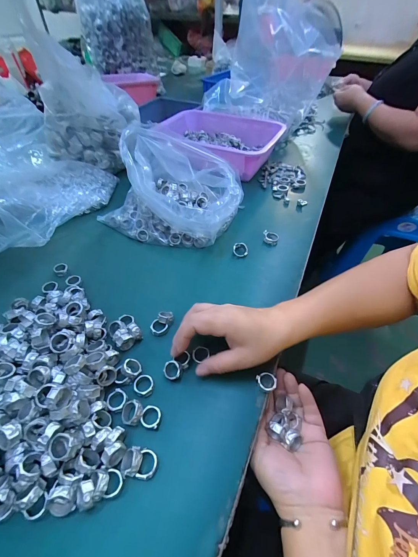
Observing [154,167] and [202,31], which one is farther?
[202,31]

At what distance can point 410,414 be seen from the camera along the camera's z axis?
0.639ft

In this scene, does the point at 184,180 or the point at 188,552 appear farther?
the point at 184,180

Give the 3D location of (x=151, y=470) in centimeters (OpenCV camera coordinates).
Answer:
(-5.2, 17.5, 23.9)

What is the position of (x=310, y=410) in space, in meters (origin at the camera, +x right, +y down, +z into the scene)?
(0.115, 0.148, 0.293)

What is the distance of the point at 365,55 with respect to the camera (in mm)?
1354

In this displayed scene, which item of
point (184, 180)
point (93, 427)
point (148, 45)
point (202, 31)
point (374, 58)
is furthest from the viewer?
point (202, 31)

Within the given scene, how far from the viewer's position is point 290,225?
518mm

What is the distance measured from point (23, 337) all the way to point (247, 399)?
0.862 ft

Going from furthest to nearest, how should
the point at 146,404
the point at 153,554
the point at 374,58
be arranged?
the point at 374,58, the point at 146,404, the point at 153,554

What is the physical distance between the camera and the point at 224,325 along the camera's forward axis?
274 millimetres

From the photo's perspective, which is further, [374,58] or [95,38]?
[374,58]

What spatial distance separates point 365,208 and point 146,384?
108.7cm

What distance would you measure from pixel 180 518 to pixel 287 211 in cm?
50.9

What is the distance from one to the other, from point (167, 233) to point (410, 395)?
0.393 metres

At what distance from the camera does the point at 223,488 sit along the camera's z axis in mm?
237

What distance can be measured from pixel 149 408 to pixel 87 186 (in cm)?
46.9

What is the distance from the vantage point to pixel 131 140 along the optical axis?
443 mm

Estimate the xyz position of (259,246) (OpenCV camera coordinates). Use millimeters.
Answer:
(90, -57, 465)

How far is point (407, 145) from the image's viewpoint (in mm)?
707

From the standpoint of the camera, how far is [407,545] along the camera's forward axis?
145mm

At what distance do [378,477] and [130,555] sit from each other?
0.199 m

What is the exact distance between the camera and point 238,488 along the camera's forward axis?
0.237 m
